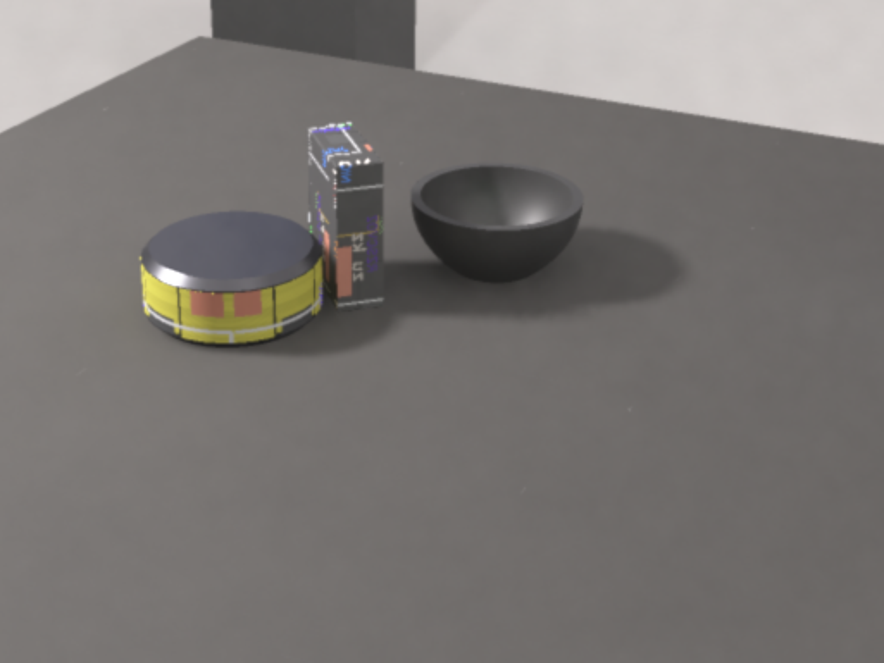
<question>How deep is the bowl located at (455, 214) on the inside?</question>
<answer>1.4 inches</answer>
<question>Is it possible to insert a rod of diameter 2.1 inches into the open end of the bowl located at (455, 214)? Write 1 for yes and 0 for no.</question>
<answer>1</answer>
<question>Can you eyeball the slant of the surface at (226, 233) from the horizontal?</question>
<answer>0 deg</answer>
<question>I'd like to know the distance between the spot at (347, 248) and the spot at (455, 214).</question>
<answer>3.9 inches</answer>
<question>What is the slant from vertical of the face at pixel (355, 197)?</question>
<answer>0 deg</answer>
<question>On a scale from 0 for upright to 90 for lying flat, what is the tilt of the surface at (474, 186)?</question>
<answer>14 deg</answer>
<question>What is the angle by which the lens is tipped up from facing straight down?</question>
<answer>62 deg</answer>
